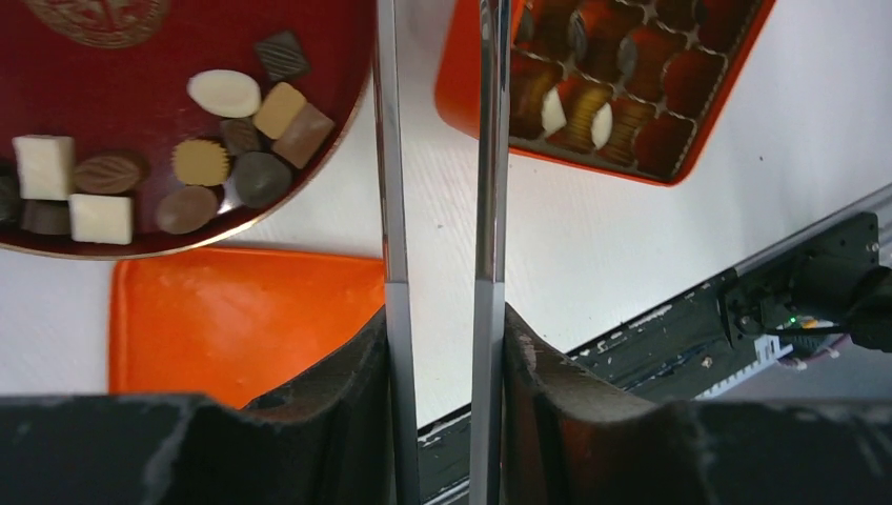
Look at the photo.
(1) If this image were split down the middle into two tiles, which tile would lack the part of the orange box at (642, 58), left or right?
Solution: Left
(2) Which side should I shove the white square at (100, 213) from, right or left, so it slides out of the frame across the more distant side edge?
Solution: Left
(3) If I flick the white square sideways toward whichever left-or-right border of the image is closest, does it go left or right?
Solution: Left
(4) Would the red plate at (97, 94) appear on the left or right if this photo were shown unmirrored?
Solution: Left
